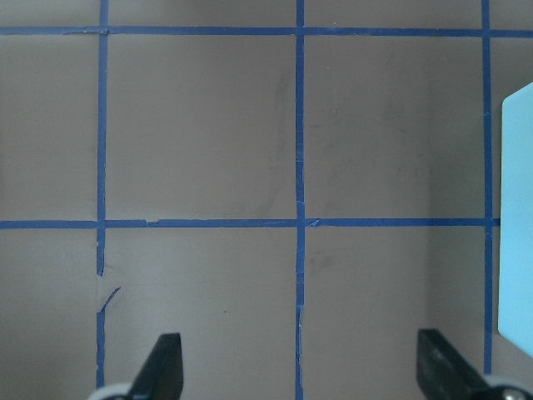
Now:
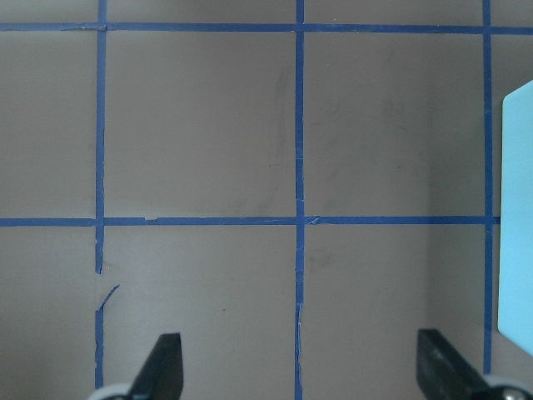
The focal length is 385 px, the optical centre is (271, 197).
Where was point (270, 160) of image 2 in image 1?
[270, 162]
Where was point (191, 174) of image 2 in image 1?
[192, 177]
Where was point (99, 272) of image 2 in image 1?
[100, 275]
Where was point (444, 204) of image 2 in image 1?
[444, 206]
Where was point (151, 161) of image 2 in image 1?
[153, 163]
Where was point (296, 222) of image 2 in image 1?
[296, 225]
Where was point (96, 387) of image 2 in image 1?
[97, 387]
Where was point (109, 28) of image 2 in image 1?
[111, 32]
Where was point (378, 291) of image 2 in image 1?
[378, 293]
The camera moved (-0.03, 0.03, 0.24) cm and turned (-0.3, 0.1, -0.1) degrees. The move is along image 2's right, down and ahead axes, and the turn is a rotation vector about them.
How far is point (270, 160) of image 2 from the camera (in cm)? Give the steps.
Match in image 1: (270, 162)
Lens distortion: small
Corrected for the turn = (270, 162) rotated by (0.3, -0.1, 0.1) degrees = (269, 160)
Shift in x = 269 − 270 = -1 px, too small to triangulate
Depth by eye ≈ 47.8 cm
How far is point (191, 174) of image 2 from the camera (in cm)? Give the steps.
Match in image 1: (192, 177)
Lens distortion: small
Corrected for the turn = (192, 177) rotated by (0.3, -0.1, 0.1) degrees = (191, 175)
Shift in y = 175 − 174 = 1 px, too small to triangulate
Depth by eye ≈ 47.5 cm
